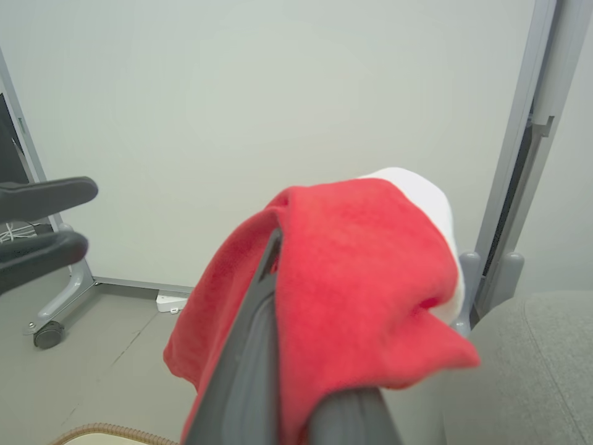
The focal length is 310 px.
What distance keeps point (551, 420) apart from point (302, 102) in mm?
508

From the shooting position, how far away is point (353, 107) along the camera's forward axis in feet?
1.68

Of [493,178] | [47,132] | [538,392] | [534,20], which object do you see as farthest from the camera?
[47,132]

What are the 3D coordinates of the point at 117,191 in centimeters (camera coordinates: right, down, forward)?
(-40.6, -7.0, 67.8)

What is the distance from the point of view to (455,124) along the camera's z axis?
495 mm

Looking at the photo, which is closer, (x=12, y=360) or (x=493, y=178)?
(x=493, y=178)

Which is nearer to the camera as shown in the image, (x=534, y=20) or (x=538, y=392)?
(x=538, y=392)

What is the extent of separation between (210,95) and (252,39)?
0.12 meters

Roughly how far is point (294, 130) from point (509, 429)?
495 millimetres

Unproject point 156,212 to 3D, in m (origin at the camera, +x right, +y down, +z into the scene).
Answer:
(-0.319, -0.024, 0.685)

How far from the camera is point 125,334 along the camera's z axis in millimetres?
744

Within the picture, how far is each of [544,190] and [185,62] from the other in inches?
26.59

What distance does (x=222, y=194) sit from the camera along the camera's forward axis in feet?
2.08

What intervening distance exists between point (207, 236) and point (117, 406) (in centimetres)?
37.8

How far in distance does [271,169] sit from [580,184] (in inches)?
21.66

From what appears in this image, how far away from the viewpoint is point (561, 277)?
59.7 centimetres

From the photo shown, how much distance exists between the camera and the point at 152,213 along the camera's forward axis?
2.260 feet

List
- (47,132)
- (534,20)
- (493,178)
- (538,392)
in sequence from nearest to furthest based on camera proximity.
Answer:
(538,392), (534,20), (493,178), (47,132)

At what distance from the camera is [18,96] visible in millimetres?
612

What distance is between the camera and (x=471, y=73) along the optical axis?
458mm

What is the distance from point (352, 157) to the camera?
550 mm

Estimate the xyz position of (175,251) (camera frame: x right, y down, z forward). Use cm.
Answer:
(-29.3, 7.0, 73.1)

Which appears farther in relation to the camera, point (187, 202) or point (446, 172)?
point (187, 202)
